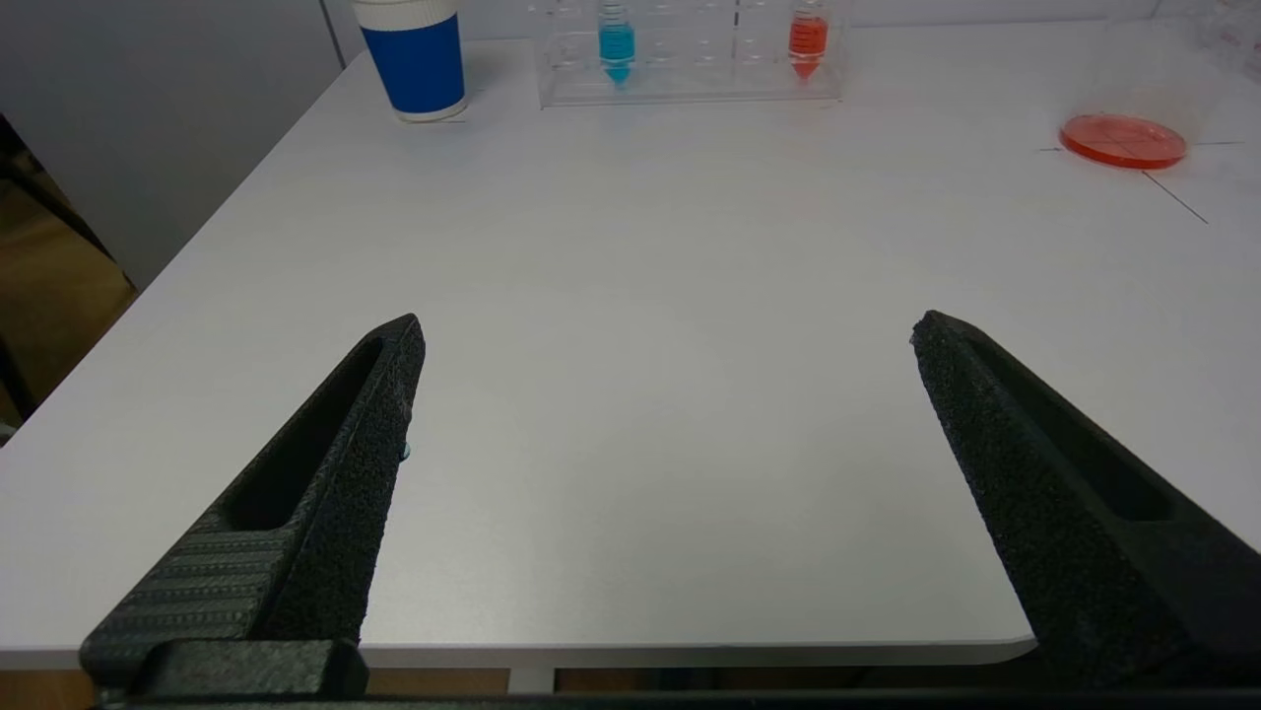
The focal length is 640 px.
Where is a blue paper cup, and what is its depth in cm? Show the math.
Location: (435, 75)
Edge pixels: (375, 62), (460, 53)
Size in the image = √((460 − 375)² + (62 − 53)²) = 85 px
True size ≈ 6.3 cm
Depth = focal length × true size / size in the image = 640 × 6.3 / 85 = 47.4 cm
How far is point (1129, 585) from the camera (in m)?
0.07
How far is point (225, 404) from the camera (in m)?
0.29
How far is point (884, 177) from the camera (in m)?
0.40
